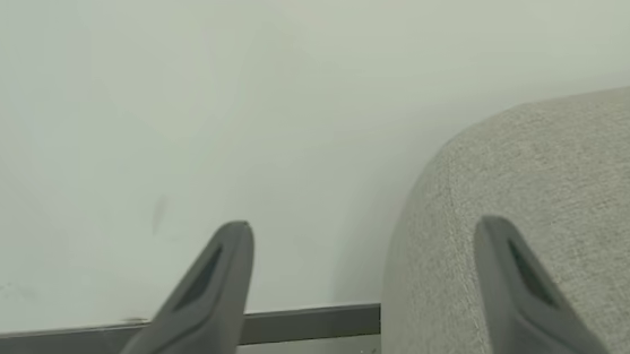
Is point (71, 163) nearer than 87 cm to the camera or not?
yes
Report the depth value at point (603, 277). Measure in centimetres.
18
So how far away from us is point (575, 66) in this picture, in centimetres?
40
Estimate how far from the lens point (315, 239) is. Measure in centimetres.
51
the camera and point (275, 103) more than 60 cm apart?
no
